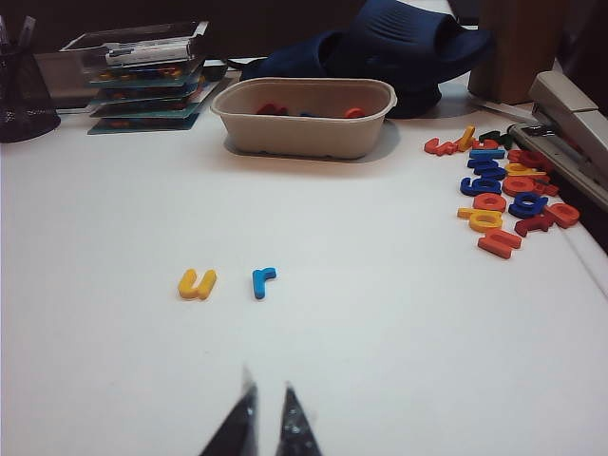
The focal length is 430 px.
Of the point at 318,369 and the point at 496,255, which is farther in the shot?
the point at 496,255

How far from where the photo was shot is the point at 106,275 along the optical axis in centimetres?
31.9

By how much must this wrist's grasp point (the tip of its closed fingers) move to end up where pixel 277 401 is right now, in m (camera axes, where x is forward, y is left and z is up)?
(0.132, 0.008, -0.055)

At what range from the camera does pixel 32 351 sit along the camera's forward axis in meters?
0.266

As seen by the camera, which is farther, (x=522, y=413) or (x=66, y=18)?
(x=66, y=18)

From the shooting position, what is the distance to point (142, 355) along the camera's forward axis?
25.8cm

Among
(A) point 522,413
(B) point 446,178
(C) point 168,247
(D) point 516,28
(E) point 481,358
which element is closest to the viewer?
(A) point 522,413

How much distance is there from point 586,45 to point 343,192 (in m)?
0.352

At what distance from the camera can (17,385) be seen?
0.246 metres

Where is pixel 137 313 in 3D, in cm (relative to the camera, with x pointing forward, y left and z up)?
(28.5, 11.3, -5.7)

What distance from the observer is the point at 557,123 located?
39.2 centimetres

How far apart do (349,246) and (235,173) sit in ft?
0.533

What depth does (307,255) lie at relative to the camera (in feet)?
1.057

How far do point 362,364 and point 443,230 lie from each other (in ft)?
0.458

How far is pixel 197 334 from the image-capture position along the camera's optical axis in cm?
26.7

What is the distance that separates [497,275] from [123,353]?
24.4cm

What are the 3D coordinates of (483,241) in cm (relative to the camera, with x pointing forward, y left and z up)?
(31.3, -12.6, -1.1)

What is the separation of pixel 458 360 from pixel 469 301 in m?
0.048

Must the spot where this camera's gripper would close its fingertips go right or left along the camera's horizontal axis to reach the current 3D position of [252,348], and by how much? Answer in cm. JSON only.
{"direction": "left", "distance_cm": 2.5}

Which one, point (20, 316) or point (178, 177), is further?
point (178, 177)

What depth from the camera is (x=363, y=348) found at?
251 mm

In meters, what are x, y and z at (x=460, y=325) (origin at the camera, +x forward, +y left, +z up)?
(0.260, -0.091, -0.059)

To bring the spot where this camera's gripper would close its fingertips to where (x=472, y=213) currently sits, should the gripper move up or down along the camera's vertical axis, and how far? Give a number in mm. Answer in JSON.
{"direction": "up", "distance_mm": 48}

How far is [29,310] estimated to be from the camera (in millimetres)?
295

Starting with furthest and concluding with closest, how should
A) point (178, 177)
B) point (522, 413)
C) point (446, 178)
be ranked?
point (178, 177), point (446, 178), point (522, 413)

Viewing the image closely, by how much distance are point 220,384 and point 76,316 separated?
11.9 cm

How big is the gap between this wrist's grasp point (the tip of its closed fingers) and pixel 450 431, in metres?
0.150
